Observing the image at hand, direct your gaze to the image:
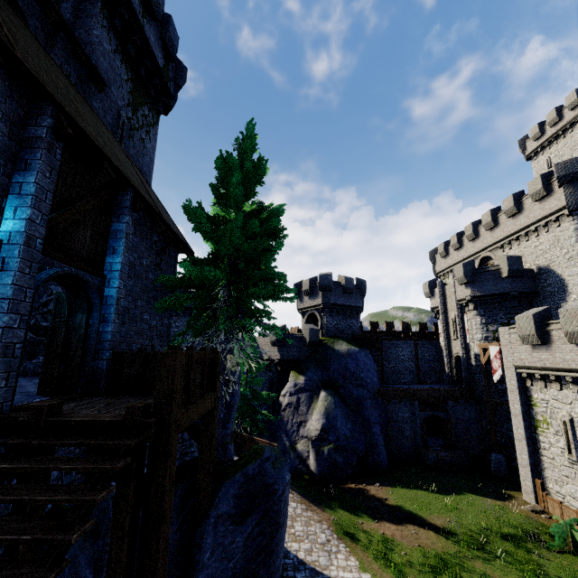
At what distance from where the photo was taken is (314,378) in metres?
26.5

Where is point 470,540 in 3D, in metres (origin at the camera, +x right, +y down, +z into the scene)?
(9.03, 12.54, 14.41)

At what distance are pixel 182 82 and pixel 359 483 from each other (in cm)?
3011

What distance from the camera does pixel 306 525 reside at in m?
14.9

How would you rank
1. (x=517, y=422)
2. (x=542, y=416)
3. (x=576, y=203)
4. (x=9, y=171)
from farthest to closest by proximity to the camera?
(x=576, y=203), (x=517, y=422), (x=542, y=416), (x=9, y=171)

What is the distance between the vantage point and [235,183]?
1079 cm

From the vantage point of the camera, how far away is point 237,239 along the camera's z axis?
34.1 feet

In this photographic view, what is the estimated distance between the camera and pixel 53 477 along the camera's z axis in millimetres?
5980

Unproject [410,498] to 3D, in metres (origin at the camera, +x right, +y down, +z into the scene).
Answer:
(7.64, 13.21, 18.19)

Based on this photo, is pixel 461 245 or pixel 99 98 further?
pixel 461 245

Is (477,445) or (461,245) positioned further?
(461,245)

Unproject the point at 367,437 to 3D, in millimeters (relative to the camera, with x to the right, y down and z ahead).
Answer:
(6416, 12201, 23734)

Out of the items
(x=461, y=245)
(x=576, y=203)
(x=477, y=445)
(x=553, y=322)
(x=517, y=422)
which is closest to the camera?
(x=553, y=322)

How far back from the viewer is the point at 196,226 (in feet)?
36.3

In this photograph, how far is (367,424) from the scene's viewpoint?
24.3 m

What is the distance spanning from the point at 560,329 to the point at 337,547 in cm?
1630

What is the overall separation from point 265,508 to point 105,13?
20277 millimetres

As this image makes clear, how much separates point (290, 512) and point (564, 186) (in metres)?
29.7

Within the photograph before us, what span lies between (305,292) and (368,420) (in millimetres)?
14779

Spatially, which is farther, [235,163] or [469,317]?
[469,317]

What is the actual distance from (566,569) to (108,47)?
3038 centimetres

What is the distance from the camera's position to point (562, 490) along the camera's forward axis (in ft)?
53.5

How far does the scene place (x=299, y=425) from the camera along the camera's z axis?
79.6ft
